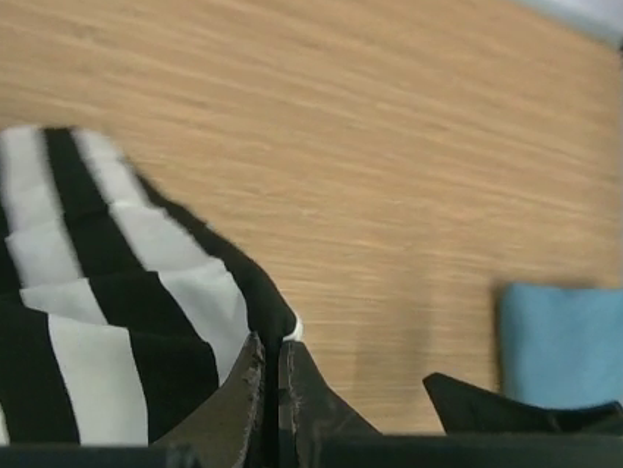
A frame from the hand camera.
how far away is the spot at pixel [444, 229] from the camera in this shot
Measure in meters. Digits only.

0.543

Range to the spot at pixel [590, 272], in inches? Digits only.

25.5

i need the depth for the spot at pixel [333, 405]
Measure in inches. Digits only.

3.8

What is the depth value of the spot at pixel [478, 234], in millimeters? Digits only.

565

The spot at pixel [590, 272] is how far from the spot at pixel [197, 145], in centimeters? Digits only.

46.5

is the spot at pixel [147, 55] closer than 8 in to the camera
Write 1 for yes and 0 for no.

0

